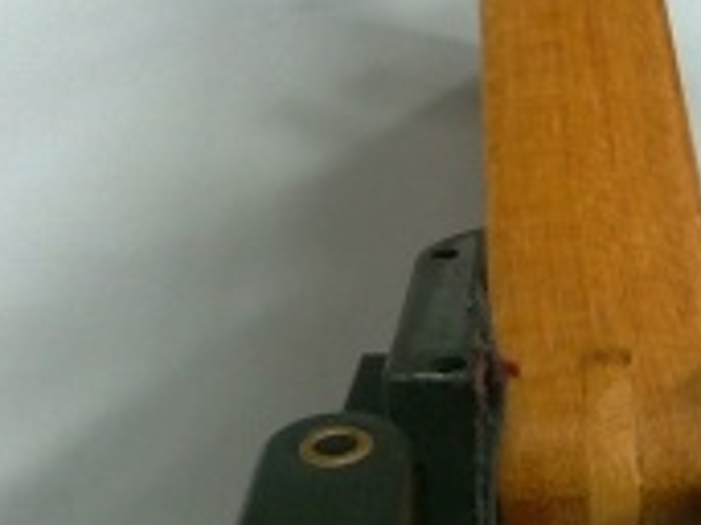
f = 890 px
the surface at <38, 30> camera range ... 0.218 m
the surface at <30, 227> ↔ the surface at <358, 43> distance ... 0.097 m
viewer distance to the surface at <452, 223> ... 0.219 m
3D distance between the surface at <289, 149> and the surface at <452, 223> ... 0.043 m
